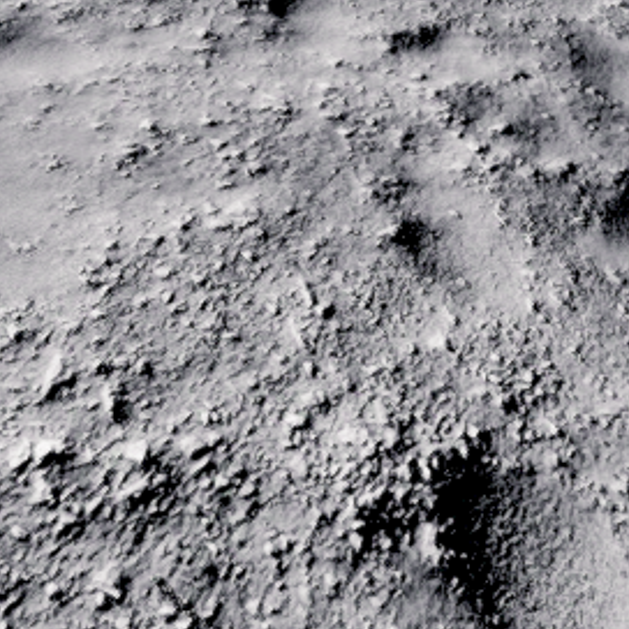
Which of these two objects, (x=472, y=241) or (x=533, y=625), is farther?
(x=472, y=241)

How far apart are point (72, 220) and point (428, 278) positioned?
63.5 inches

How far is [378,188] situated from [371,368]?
1197 millimetres

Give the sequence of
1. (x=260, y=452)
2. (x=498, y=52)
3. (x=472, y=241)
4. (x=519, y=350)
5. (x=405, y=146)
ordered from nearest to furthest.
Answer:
1. (x=260, y=452)
2. (x=519, y=350)
3. (x=472, y=241)
4. (x=405, y=146)
5. (x=498, y=52)

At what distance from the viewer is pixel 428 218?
12.3 ft

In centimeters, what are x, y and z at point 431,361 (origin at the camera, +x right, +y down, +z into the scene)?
(42, 15, 309)

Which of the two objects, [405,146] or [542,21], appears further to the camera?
[542,21]

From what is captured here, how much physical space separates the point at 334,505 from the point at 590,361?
1.27m

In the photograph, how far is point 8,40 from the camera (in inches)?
176

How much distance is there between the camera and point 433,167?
408cm

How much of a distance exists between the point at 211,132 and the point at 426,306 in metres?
1.54

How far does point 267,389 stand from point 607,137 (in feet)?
9.35

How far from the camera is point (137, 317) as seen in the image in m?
2.96

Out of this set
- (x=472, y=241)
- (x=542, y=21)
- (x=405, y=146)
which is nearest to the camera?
(x=472, y=241)

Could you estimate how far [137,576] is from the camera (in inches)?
90.2

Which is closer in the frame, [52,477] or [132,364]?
[52,477]

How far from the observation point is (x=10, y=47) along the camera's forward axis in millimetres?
4398

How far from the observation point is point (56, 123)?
383 centimetres

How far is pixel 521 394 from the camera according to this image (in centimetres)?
306

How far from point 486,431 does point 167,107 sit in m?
2.43

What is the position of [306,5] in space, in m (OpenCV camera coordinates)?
(-0.04, -2.37, 5.47)

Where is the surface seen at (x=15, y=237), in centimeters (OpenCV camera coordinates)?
(-133, -33, 315)

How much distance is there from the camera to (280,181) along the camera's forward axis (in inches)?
148
